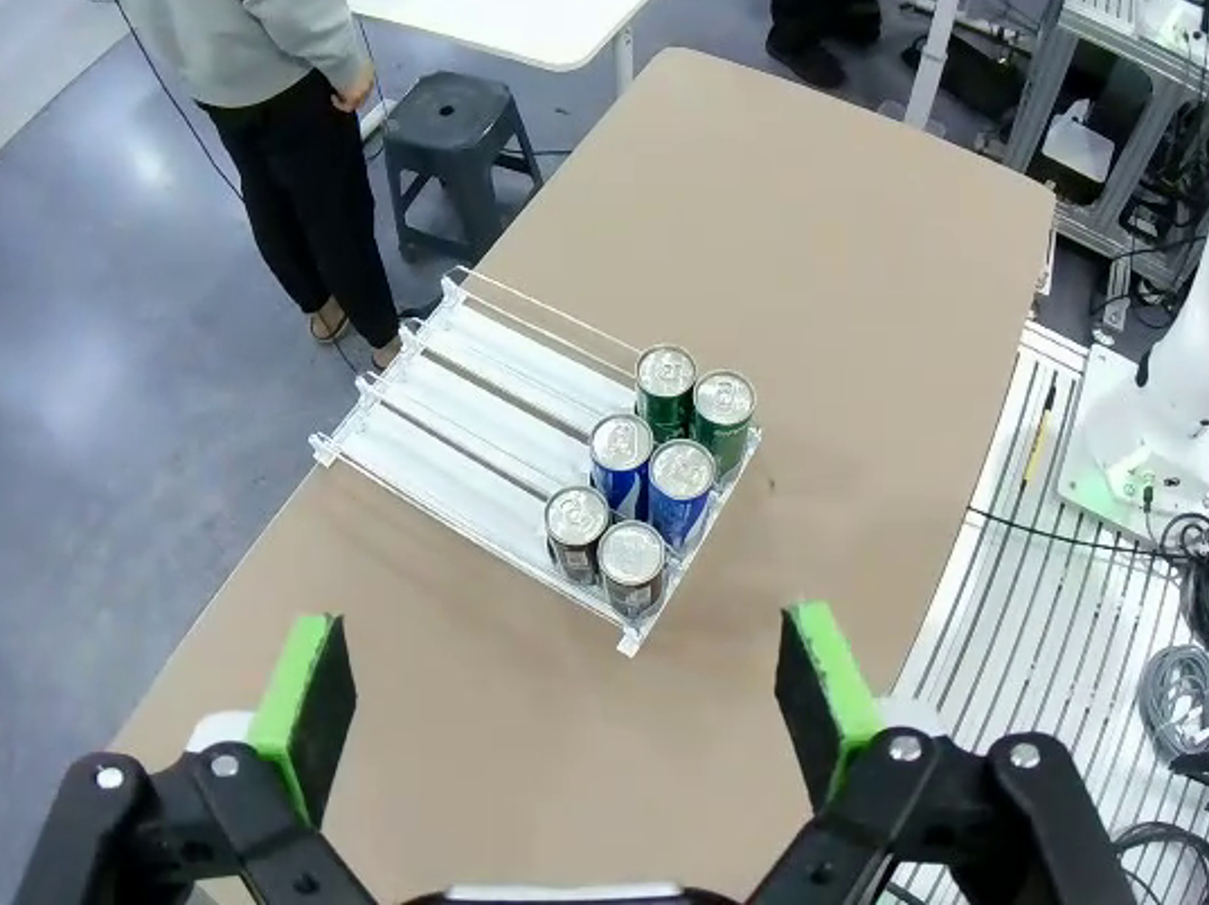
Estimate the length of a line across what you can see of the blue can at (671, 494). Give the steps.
True size ~ 4.6 cm
Edges: (650, 488), (706, 504)
Size in the image = sqrt((706 - 650)**2 + (504 - 488)**2) = 58 px
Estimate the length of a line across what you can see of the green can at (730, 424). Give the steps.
True size ~ 4.6 cm
Edges: (694, 424), (750, 424)
Size in the image = 750 - 694 = 56 px
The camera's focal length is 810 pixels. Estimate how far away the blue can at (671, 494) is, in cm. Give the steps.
Depth = focal length * true size / size in the image = 810 * 4.6 / 58 = 64.2 cm
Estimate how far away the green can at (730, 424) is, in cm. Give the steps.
Depth = focal length * true size / size in the image = 810 * 4.6 / 56 = 66.5 cm
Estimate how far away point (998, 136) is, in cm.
216.0
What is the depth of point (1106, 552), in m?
0.811
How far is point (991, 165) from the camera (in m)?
0.968
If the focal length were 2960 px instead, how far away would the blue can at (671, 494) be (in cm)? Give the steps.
Depth = focal length * true size / size in the image = 2960 * 4.6 / 58 = 234.8 cm
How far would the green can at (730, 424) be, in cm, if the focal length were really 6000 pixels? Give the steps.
Depth = focal length * true size / size in the image = 6000 * 4.6 / 56 = 492.9 cm
